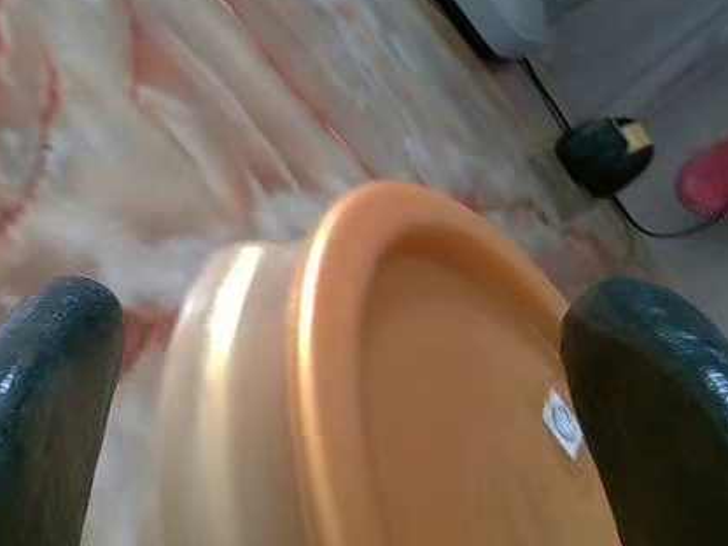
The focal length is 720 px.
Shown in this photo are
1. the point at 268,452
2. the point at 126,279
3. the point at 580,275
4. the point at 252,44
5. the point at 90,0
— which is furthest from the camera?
the point at 580,275

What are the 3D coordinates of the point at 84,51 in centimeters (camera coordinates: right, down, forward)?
(-7.3, -5.8, 18.3)

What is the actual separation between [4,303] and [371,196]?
0.070 m

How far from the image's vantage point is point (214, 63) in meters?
0.232

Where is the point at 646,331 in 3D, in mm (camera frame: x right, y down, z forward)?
(32, 7, 85)

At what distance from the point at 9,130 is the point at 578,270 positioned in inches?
15.30

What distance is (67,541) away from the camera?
80 millimetres

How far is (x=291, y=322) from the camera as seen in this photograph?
9.2cm

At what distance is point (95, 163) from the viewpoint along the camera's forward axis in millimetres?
164

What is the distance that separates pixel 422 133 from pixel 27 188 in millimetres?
247

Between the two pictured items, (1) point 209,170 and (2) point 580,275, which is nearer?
(1) point 209,170

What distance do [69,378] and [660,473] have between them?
6.6 cm

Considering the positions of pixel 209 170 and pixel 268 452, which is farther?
pixel 209 170

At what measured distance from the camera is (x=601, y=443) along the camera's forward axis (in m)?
0.095

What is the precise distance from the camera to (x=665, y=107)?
0.875 m

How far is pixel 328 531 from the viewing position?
0.075 metres

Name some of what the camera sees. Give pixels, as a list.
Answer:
- container (431,455)

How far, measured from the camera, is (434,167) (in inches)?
13.89
